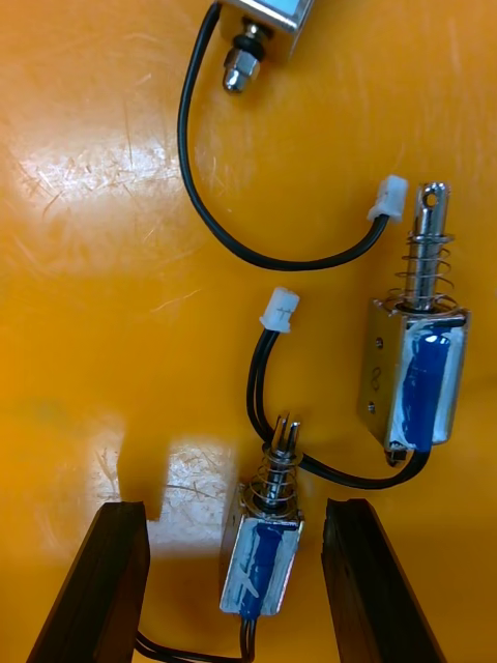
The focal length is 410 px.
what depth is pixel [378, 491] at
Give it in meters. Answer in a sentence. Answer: The distance from the camera to pixel [378, 491] is 0.105 meters.
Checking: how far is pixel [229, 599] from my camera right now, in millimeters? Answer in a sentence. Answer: Pixel [229, 599] sits 98 millimeters from the camera.
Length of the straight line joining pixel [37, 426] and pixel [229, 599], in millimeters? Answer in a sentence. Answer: Pixel [229, 599] lies at a distance from pixel [37, 426] of about 63 millimeters.
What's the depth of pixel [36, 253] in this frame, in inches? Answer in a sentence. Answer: Pixel [36, 253] lies at roughly 3.4 inches from the camera.
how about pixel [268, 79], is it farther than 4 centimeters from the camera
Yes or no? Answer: yes
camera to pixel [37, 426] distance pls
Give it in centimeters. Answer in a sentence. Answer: The camera is separated from pixel [37, 426] by 9.9 centimeters.
